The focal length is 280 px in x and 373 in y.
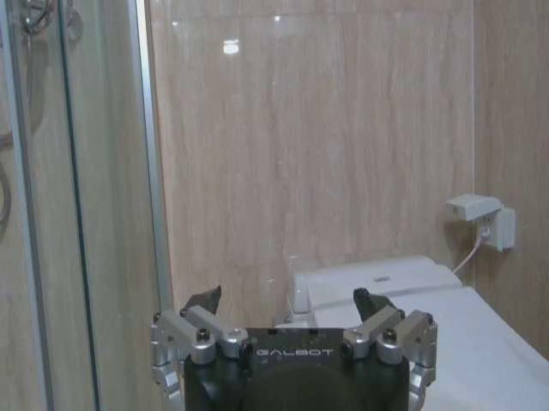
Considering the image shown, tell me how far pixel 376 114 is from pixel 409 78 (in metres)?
0.149

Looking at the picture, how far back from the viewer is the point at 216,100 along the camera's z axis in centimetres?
86.8

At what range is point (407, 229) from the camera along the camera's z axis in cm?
95.5

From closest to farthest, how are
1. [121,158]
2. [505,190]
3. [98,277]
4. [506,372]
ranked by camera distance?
[506,372] → [98,277] → [121,158] → [505,190]

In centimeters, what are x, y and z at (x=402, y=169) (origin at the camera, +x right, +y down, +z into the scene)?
(42.2, -10.1, 94.1)

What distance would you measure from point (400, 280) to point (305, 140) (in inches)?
16.65

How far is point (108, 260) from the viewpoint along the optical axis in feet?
2.063

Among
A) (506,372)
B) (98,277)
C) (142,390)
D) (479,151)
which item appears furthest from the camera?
(479,151)

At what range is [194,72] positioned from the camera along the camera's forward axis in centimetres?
86.1

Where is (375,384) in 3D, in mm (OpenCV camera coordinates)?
(46, 62, 132)

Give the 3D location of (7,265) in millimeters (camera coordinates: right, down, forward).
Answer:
(-806, 126, 825)

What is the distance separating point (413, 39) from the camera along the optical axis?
92.6 cm

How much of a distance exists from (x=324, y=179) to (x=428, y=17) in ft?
1.784

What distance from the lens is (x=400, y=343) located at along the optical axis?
0.142 m

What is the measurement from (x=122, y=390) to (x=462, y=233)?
109.5 centimetres

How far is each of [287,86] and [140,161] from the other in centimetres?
47.8

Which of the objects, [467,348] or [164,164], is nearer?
[467,348]

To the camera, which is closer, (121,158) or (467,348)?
(467,348)

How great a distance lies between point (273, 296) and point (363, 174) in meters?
0.426

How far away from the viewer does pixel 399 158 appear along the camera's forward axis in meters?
0.937

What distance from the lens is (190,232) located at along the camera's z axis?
0.877 metres

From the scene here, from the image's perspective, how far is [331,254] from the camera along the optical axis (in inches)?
36.67

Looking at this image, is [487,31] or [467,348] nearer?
[467,348]
